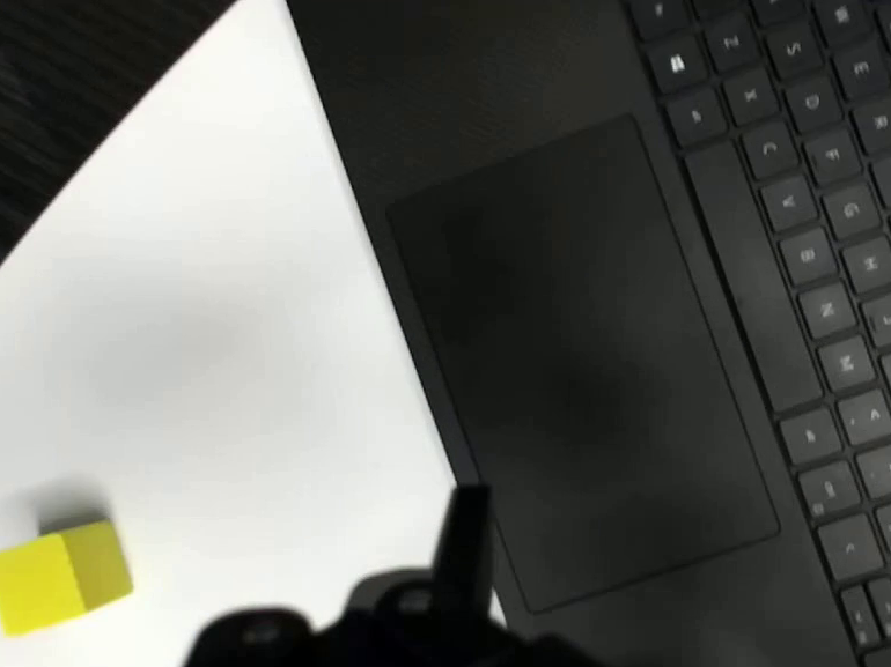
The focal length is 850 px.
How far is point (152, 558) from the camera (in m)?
0.305
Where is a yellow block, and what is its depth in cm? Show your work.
Pixel: (56, 576)
Edge pixels: (44, 535), (71, 618)
Span in pixels = √((71 − 44)² + (618 − 535)²) = 87 px
Real span ≈ 2.9 cm
Depth = focal length × real span / span in pixels = 850 × 2.9 / 87 = 28.3 cm
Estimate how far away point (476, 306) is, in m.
0.276
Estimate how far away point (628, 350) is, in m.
0.273
